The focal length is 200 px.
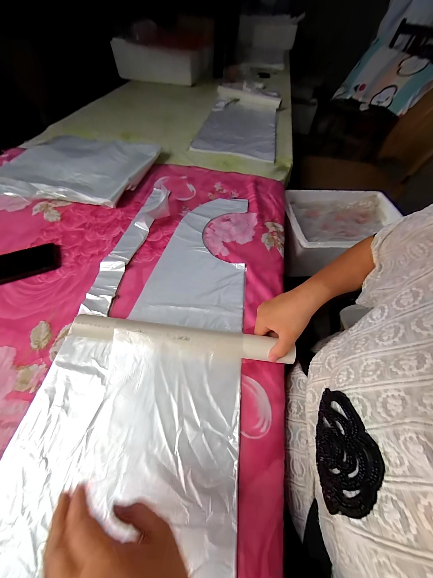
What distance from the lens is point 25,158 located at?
1.973ft

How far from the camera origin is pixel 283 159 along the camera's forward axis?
2.331ft

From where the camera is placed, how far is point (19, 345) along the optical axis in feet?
1.113

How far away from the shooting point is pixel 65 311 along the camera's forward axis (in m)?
0.376

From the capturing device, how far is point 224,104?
987 millimetres

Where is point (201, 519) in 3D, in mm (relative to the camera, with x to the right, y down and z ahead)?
(-18, 273, 239)

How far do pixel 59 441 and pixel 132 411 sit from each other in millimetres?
98

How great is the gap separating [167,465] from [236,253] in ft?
1.273

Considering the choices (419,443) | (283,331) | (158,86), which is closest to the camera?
(419,443)

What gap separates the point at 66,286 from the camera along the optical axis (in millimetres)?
405

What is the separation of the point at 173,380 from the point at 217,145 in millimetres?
759

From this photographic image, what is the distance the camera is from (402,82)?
1427 millimetres

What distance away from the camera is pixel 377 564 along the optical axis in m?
0.144

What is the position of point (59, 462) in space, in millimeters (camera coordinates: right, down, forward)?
(-202, 225, 261)

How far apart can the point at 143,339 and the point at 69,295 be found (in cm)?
19.8

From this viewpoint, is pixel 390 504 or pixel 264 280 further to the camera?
pixel 264 280

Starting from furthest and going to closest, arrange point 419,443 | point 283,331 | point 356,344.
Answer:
1. point 283,331
2. point 356,344
3. point 419,443

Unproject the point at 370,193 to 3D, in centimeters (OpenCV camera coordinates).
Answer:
(53.2, -33.1, 69.7)

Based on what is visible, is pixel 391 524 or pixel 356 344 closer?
pixel 391 524

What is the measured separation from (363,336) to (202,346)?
21.5 cm

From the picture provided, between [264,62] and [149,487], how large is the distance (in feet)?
7.327

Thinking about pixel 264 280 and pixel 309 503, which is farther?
pixel 264 280

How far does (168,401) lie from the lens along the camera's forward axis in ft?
0.994
